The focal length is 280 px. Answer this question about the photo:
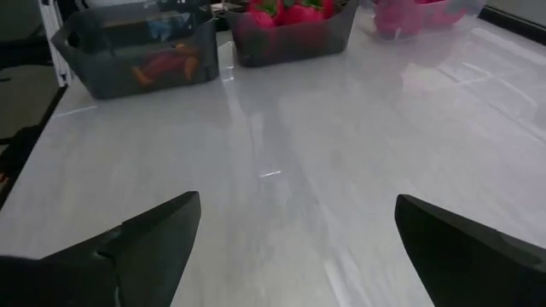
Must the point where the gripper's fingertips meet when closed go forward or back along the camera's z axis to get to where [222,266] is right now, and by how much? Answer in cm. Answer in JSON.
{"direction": "forward", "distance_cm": 9.8}

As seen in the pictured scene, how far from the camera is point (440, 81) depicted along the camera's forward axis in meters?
0.371

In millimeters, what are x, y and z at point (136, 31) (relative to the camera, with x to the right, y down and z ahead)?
(-217, -195, 435)

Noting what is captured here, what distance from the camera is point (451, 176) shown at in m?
0.256

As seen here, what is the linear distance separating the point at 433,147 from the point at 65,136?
1.360 ft

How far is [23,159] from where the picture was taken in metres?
0.300

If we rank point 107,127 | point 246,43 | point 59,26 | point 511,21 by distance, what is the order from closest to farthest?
point 107,127 < point 246,43 < point 59,26 < point 511,21

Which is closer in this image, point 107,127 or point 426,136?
point 426,136

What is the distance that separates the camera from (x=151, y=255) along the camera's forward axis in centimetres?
7.1

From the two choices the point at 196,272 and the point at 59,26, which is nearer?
the point at 196,272

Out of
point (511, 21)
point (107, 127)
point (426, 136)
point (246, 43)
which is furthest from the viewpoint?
point (511, 21)

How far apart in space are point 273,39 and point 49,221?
334 mm

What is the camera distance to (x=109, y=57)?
336 millimetres

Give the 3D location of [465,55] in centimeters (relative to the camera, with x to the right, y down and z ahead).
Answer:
(29.4, -15.3, 41.9)

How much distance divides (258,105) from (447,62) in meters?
0.291

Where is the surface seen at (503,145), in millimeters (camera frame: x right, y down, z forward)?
(236, -10, 280)

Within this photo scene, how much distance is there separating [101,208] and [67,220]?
27 millimetres

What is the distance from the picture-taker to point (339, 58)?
432 millimetres

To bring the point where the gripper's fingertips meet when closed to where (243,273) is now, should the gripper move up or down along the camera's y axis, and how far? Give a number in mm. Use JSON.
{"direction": "down", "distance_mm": 69}

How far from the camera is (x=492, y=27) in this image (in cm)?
48.2

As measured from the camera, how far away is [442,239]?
0.266 ft

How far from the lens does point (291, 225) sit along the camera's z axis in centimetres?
22.9

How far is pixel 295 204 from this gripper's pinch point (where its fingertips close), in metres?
0.137

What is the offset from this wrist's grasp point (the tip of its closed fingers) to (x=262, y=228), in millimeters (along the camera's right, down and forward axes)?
(-20, 43, 119)

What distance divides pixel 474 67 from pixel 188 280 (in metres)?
0.454

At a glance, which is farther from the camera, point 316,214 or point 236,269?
point 316,214
